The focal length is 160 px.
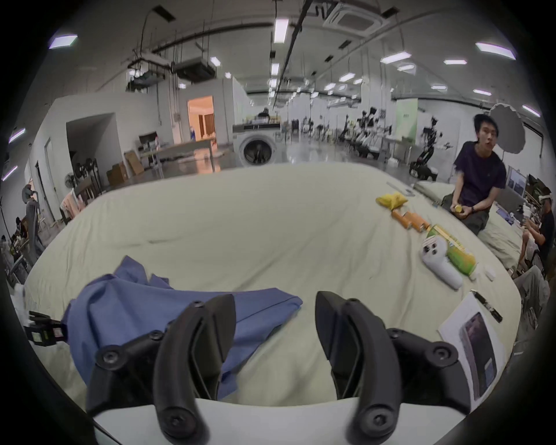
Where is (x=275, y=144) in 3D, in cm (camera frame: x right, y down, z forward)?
(-3.0, -94.2, 183.5)

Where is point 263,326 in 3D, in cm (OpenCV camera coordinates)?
(-1.8, 13.3, 18.3)

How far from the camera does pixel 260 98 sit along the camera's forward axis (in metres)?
6.03

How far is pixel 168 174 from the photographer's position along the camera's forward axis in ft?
11.31

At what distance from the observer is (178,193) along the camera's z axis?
59.3 cm

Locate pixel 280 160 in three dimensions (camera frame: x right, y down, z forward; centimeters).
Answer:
(2.6, -78.4, 195.8)

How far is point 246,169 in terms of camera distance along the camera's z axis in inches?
32.61

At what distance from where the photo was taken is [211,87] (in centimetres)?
464.6

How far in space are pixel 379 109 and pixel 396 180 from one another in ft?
22.01

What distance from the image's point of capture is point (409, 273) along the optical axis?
239mm

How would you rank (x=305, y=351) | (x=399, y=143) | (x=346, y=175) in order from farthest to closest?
1. (x=399, y=143)
2. (x=346, y=175)
3. (x=305, y=351)

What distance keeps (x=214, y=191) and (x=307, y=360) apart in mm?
578

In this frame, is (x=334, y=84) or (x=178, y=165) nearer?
(x=178, y=165)

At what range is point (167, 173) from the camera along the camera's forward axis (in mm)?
3523

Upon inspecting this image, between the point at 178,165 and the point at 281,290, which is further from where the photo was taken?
the point at 178,165

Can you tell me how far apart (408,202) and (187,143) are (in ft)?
6.56

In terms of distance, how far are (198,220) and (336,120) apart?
27.426ft

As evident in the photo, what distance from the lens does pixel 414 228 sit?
1.168 ft

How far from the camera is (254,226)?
38.4 centimetres

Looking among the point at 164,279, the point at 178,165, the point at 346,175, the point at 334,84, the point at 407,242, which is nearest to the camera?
the point at 164,279

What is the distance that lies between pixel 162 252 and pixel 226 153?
5264mm

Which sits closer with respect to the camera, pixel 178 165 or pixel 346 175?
pixel 346 175

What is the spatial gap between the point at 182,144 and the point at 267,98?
657.1cm
